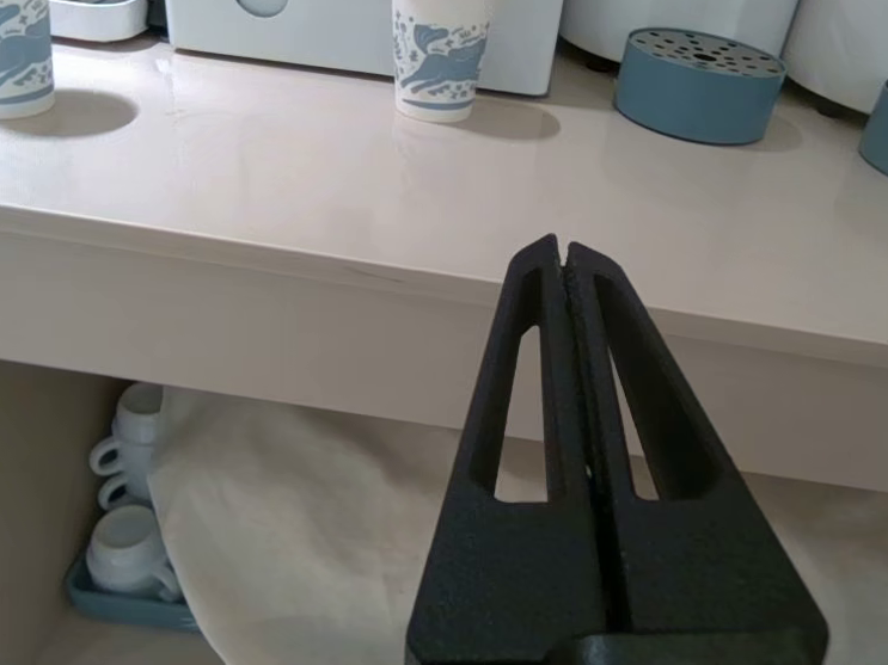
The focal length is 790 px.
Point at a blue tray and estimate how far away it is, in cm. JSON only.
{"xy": [115, 608], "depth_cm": 71.0}
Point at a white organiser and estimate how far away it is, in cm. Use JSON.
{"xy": [328, 31], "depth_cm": 55.4}
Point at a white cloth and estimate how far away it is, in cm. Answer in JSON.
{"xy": [295, 488], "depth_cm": 66.8}
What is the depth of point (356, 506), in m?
0.668
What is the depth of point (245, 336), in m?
0.399
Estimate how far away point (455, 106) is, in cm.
51.9
